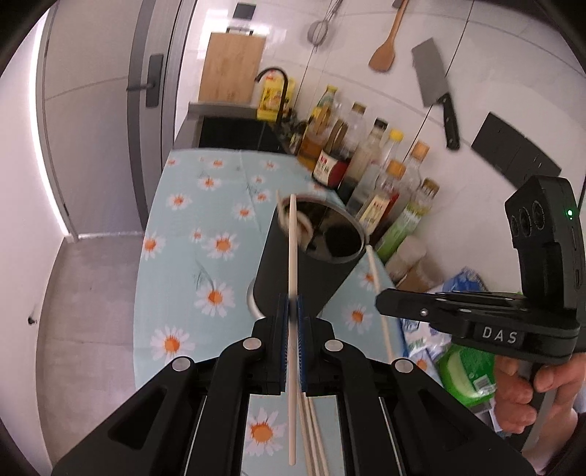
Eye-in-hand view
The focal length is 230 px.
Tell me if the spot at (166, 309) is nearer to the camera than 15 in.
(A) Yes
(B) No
A
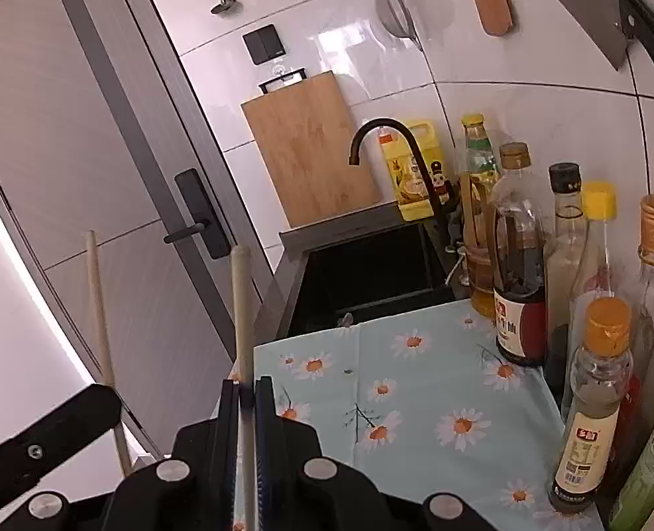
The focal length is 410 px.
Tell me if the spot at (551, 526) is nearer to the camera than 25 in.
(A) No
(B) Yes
B
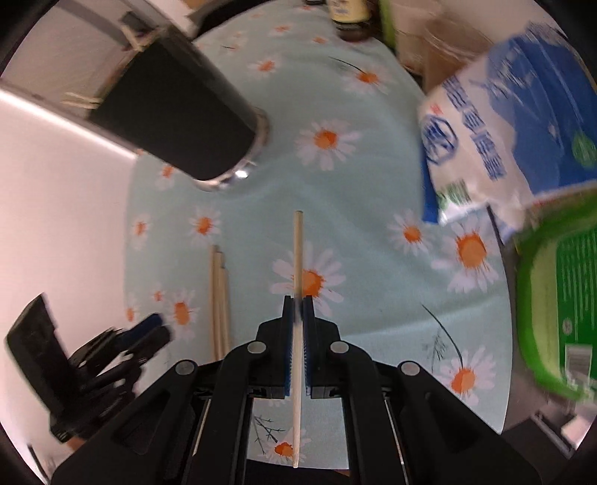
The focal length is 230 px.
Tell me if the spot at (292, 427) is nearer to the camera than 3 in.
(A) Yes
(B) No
B
